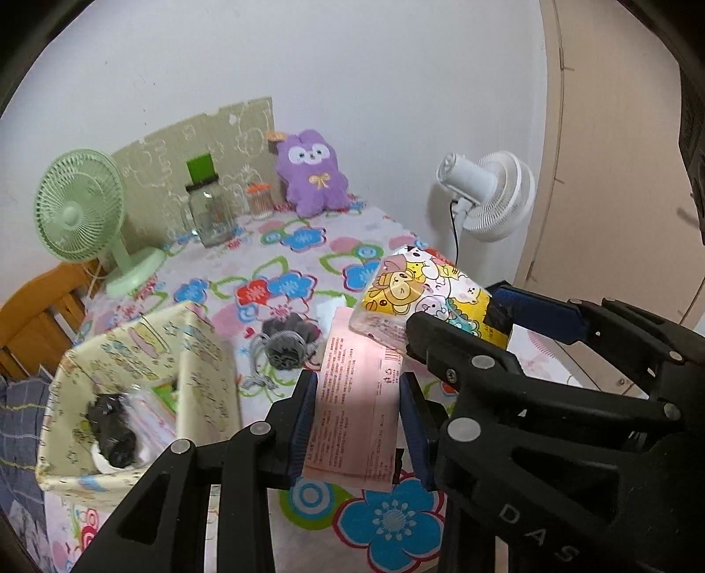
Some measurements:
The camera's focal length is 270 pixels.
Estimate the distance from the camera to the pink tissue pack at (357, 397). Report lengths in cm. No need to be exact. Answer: 12 cm from the camera.
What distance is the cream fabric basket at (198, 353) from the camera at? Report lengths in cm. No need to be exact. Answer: 18 cm, roughly.
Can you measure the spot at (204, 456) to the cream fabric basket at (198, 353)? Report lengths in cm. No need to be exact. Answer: They're about 13 cm apart.
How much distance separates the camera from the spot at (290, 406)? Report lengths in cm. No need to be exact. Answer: About 9 cm.
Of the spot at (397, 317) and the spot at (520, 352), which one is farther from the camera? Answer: Farther: the spot at (520, 352)
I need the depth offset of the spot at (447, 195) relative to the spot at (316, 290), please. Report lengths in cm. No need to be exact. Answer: The gap is 47 cm.
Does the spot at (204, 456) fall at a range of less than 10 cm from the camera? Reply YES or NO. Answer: YES
